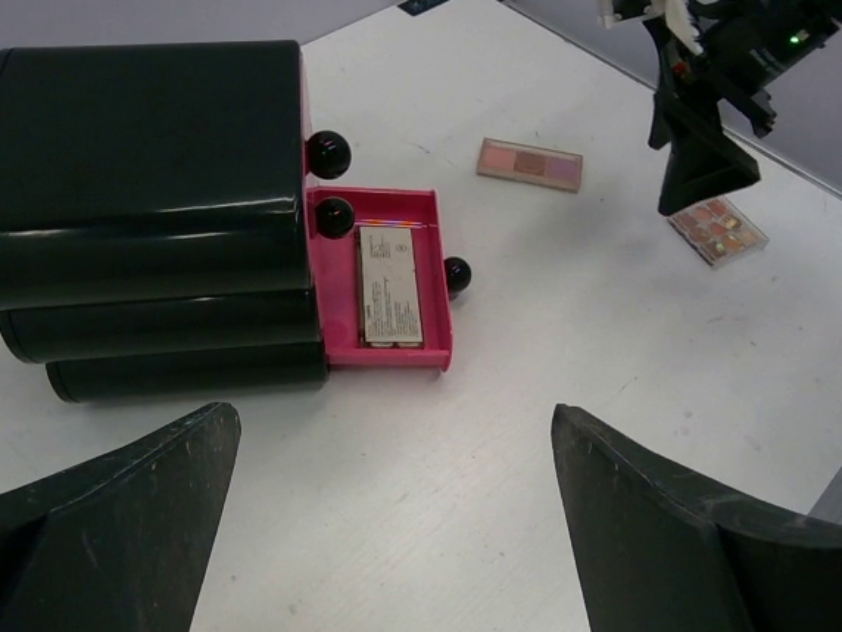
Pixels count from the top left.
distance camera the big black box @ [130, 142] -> 0.327m or so.
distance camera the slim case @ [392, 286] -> 0.481m or so.
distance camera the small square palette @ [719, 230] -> 0.552m or so.
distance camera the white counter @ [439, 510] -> 0.410m or so.
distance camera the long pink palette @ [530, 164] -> 0.587m or so.
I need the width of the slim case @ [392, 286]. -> Roughly 0.045m.
